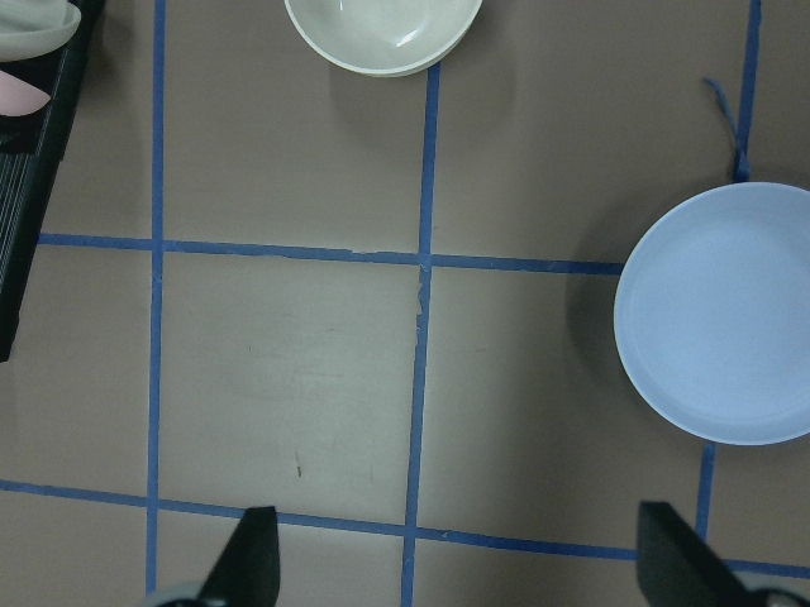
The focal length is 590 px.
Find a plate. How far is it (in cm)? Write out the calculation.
Location: (713, 309)
Edges: (711, 190), (711, 439)
Size in the image = 439 - 190 = 249 px
Real size ~ 19.2 cm
Distance from the camera = focal length * real size / size in the image = 590 * 19.2 / 249 = 45.5 cm
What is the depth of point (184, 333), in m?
0.525
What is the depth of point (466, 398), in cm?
49.9
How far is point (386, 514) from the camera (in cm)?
51.7
